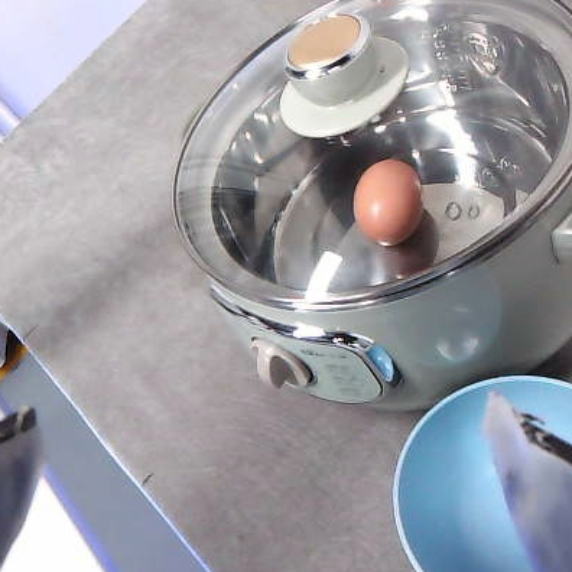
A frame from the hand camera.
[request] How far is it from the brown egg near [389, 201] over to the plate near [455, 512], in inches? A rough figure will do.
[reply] 7 in.
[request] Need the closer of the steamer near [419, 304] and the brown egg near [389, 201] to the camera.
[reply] The steamer.
